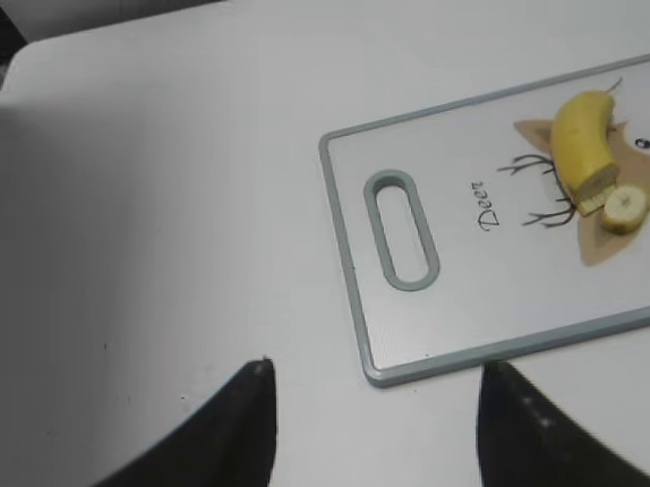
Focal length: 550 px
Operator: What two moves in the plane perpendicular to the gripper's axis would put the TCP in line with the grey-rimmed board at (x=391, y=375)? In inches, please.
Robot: 0.5 in to the right, then 4.4 in down
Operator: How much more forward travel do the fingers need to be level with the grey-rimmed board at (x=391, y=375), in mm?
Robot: 187 mm
